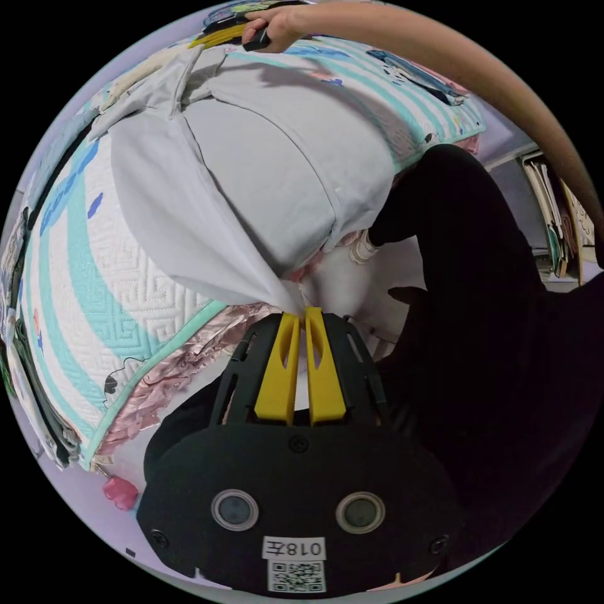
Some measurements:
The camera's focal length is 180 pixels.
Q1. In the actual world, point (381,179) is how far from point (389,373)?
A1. 30.0 cm

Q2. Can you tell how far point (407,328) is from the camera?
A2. 28.4 cm

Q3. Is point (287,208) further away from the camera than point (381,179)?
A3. No

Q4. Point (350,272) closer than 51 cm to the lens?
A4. No

